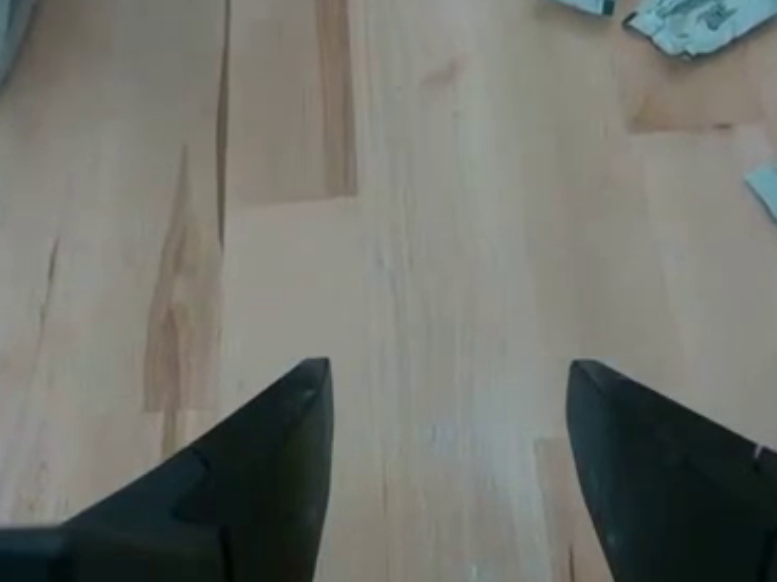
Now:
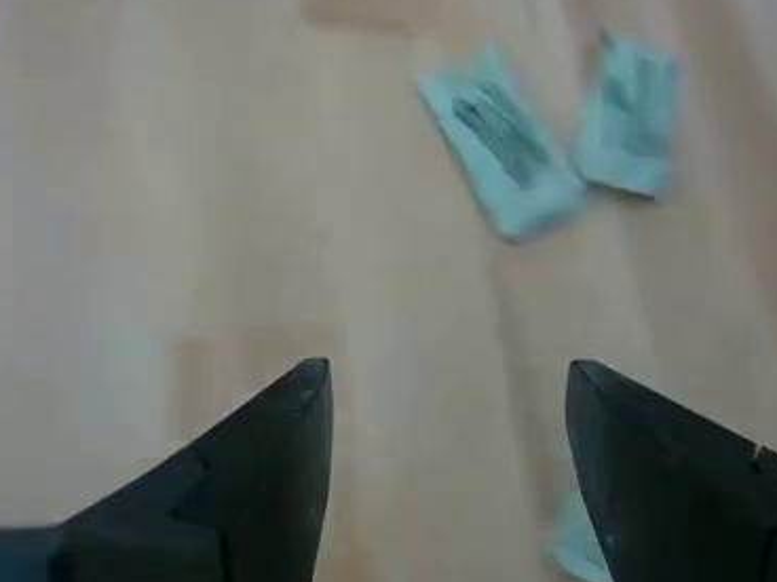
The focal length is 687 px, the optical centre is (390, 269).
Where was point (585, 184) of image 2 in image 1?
out of view
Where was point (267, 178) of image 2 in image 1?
[608, 284]
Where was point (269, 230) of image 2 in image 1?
[614, 334]
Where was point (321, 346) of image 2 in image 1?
hidden
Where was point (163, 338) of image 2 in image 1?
[528, 437]
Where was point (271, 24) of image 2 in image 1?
[597, 136]
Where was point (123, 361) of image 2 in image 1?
[496, 457]
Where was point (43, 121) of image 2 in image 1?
[412, 243]
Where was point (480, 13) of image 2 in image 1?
out of view
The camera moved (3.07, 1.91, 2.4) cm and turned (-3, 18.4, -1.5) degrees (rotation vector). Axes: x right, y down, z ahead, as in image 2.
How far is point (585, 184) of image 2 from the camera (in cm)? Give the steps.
Same point in image 1: out of view, so can't triangulate
Estimated depth ≈ 20.7 cm
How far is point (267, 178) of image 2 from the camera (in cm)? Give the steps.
Same point in image 1: (608, 284)
Lens distortion: small
With the camera's turn undone = (608, 284) rotated by (3, -18.4, 1.5) degrees = (380, 250)
Parallax in x = 380 - 267 = 113 px
Pixels from centre = 380 - 390 = -10 px
Depth = (focal length × move right - pixels from centre × move ahead) / parallax = (687 × 3.07 - (-10) × 2.4) / 113 = (2109.09 - (-24)) / 113 = 2133.09 / 113 = 18.9 cm
